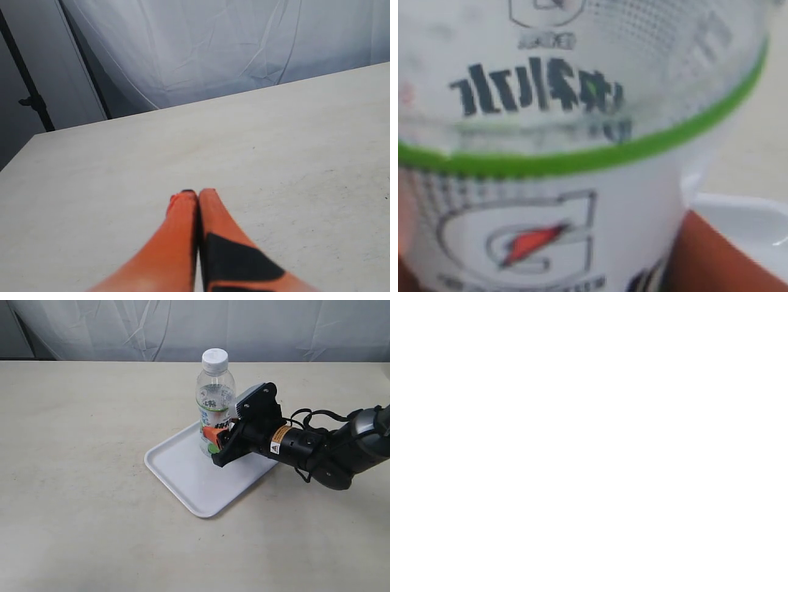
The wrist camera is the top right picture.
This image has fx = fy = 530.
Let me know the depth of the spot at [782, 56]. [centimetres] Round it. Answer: 36 cm
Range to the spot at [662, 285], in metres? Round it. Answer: 0.11 m
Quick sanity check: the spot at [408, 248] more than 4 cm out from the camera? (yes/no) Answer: yes
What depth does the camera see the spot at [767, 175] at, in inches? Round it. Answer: 11 in
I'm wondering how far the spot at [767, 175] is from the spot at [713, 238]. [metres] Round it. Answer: 0.18 m
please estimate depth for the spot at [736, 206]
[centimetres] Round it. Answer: 24 cm
